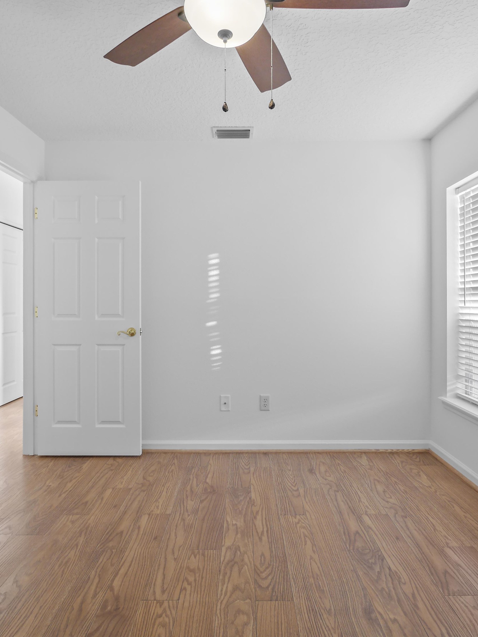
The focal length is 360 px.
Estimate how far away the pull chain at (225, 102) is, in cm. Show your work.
Endpoints: (225, 47), (225, 112)
Actual size ≈ 21.0 cm
Size in pixels = 112 − 47 = 65 px
Distance from the camera = focal length × actual size / size in pixels = 360 × 21.0 / 65 = 116.3 cm
